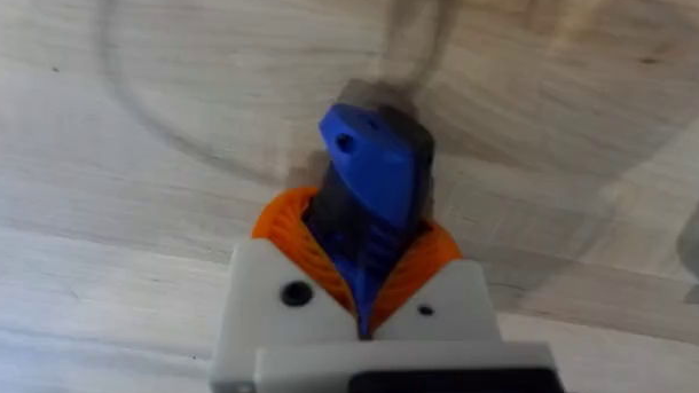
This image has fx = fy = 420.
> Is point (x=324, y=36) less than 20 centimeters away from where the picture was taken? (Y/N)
Y.
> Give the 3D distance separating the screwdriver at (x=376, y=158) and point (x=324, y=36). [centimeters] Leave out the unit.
5.1
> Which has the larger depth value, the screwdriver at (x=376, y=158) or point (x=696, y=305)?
point (x=696, y=305)
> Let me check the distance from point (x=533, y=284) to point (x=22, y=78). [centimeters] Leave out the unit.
26.3
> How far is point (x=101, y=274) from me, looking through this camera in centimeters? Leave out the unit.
23.8
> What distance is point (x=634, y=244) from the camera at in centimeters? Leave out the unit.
21.3
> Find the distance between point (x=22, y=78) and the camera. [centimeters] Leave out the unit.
17.4
